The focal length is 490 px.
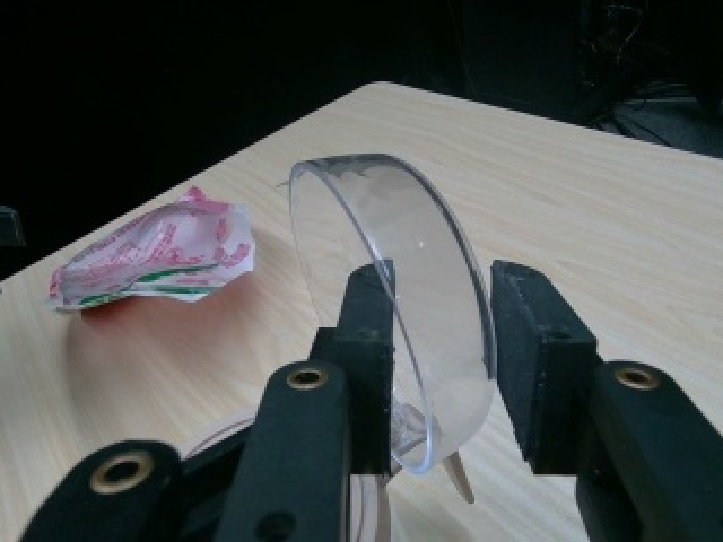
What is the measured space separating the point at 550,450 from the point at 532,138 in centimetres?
41.5

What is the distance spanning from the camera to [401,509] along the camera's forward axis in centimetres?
22.8

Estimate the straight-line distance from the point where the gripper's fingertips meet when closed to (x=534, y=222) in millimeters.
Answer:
271

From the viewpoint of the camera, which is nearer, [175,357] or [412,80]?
[175,357]

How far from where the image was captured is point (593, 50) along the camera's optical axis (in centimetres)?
148.9

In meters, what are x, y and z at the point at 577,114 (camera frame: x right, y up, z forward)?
(0.688, 0.502, 1.511)

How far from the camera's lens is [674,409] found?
0.06 meters

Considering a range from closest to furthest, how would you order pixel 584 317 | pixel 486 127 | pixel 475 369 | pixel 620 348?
pixel 475 369 → pixel 620 348 → pixel 584 317 → pixel 486 127

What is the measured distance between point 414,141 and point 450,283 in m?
0.42

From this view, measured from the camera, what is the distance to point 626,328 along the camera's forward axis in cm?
26.9

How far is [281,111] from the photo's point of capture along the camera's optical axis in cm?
112.1

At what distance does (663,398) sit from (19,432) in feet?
1.23

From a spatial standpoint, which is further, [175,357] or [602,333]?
[175,357]

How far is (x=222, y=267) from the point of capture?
0.35 metres

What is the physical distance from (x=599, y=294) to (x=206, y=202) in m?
0.30

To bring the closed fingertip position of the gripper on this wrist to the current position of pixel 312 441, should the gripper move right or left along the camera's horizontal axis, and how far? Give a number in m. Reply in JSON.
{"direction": "left", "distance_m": 0.023}

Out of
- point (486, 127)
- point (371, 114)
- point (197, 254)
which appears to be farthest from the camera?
point (371, 114)

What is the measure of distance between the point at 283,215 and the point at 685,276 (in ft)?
1.03

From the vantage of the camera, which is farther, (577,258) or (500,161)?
(500,161)

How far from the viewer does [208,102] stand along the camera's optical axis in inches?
37.57

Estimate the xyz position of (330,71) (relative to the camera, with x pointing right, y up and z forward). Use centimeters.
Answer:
(-7.5, 50.3, 124.0)

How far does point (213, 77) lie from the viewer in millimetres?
952

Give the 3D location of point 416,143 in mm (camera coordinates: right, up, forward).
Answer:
(55, 127, 484)

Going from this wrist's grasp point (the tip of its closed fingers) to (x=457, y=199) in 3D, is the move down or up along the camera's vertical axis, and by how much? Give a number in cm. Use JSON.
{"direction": "up", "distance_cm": 6.5}

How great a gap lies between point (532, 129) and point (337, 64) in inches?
36.33

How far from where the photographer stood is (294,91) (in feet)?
3.75

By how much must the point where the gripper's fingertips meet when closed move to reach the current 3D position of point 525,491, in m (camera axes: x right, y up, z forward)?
(0.058, -0.095, 0.108)
